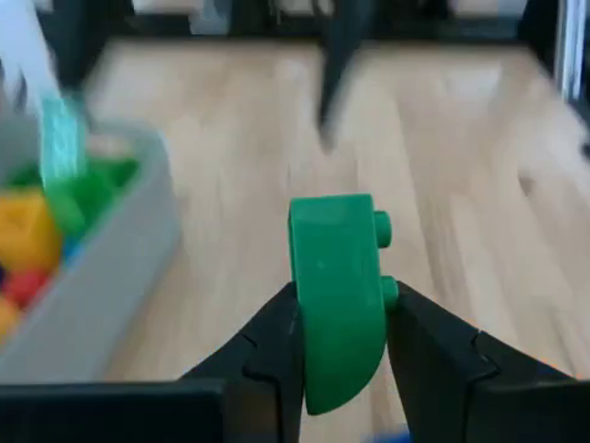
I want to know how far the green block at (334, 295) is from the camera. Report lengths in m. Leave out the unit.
0.093
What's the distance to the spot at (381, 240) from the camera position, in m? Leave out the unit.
0.100
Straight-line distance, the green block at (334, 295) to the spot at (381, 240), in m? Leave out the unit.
0.019
